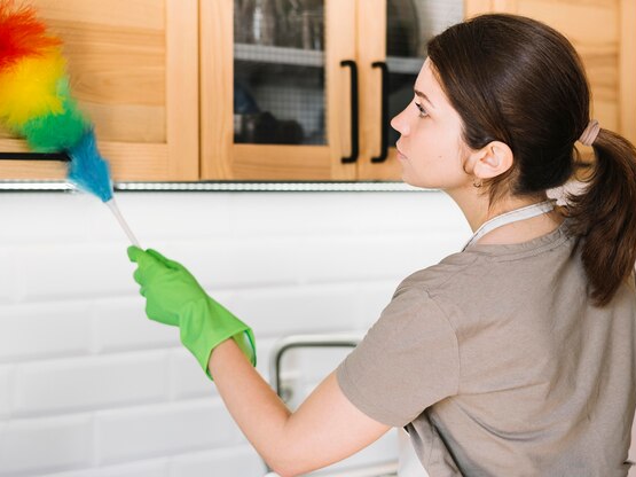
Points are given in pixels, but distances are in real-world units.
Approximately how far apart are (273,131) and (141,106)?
9.9 inches

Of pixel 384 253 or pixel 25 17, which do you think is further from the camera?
pixel 384 253

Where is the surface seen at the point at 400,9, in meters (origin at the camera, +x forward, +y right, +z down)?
(1.57, 0.16, -0.45)

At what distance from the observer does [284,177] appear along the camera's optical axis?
1467 mm

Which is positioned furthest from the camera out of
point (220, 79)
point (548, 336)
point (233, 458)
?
point (233, 458)

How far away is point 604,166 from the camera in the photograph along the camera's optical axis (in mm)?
1154

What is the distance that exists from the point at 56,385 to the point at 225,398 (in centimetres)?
54

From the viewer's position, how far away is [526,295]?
1010 millimetres

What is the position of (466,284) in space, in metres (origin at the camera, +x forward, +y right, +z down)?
(0.99, 0.19, 0.06)

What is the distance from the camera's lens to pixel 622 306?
1162 mm

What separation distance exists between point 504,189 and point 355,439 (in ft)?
1.30

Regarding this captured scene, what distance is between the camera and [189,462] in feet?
5.39

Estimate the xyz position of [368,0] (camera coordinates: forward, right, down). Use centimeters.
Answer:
(152, 10, -45)

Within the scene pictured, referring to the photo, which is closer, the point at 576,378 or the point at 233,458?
the point at 576,378

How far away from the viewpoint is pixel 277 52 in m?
1.48

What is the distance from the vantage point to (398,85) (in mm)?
1598

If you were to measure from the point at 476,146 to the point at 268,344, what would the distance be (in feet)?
2.70

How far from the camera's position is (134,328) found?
1595 millimetres

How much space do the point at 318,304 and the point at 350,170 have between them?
0.39m

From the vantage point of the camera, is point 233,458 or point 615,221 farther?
point 233,458

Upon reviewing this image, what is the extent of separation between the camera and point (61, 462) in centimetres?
152

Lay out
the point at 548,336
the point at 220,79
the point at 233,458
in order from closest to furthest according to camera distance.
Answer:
1. the point at 548,336
2. the point at 220,79
3. the point at 233,458

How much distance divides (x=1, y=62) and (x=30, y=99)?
65 millimetres
